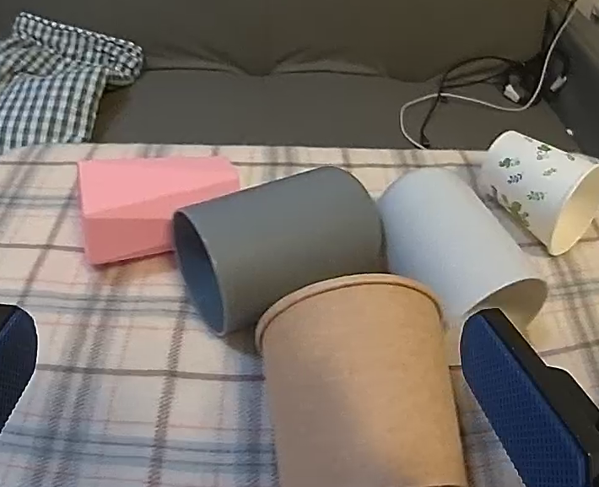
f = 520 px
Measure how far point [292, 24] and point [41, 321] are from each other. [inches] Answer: That's roughly 30.2 inches.
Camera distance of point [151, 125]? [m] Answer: It's roughly 0.772 meters from the lens.
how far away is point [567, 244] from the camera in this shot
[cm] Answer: The depth is 35.5 centimeters.
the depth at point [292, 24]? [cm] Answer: That's 88.2 centimeters.
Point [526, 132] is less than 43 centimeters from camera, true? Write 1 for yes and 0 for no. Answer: 0
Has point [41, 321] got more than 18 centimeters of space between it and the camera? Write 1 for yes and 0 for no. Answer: 1
